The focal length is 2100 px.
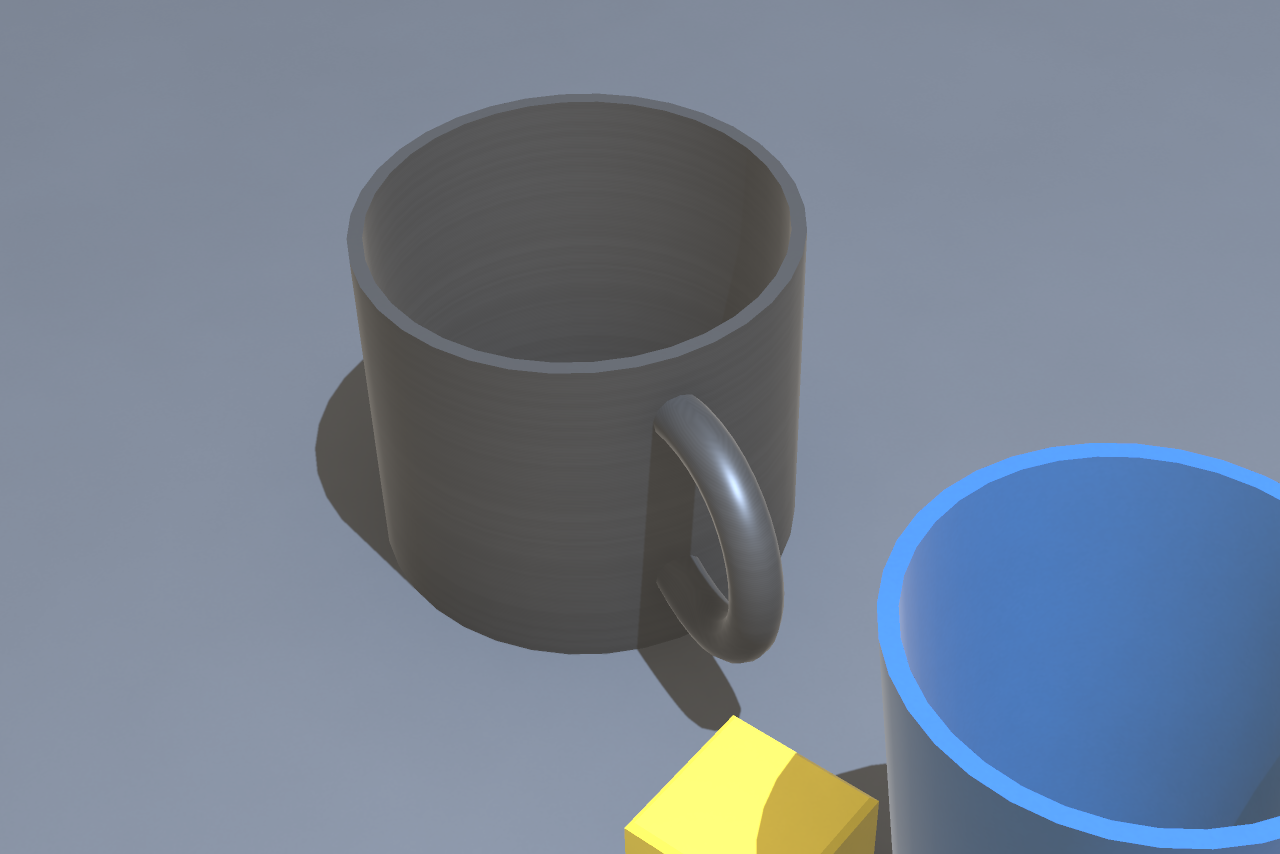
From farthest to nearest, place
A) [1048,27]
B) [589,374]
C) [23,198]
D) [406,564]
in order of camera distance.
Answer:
[1048,27]
[23,198]
[406,564]
[589,374]

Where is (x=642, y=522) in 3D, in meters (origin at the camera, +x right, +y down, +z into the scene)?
(0.000, 0.018, 0.402)

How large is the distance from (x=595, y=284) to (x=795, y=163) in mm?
101

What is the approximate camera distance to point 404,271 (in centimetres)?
43.8

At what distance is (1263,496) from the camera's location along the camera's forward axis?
304mm

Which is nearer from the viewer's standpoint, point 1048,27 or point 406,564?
point 406,564

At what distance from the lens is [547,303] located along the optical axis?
47.2 cm

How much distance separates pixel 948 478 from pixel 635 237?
87mm

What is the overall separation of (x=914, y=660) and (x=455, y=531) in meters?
0.130

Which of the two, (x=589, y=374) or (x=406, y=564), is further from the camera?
(x=406, y=564)

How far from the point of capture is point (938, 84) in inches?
22.62

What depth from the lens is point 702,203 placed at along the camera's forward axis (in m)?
0.444

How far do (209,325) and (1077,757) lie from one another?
24.9 cm

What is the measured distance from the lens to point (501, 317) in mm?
470

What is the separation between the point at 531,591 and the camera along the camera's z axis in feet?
1.359

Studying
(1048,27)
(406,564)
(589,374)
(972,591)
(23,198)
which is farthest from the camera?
(1048,27)

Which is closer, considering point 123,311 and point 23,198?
point 123,311

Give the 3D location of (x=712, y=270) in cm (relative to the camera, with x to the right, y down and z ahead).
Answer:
(1.6, -3.4, 45.4)

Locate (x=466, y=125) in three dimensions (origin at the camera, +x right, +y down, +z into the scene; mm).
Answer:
(-36, -62, 432)

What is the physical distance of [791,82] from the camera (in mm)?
577

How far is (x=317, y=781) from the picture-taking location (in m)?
0.403

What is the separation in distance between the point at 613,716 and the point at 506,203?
4.49 inches

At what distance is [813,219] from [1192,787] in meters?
0.226
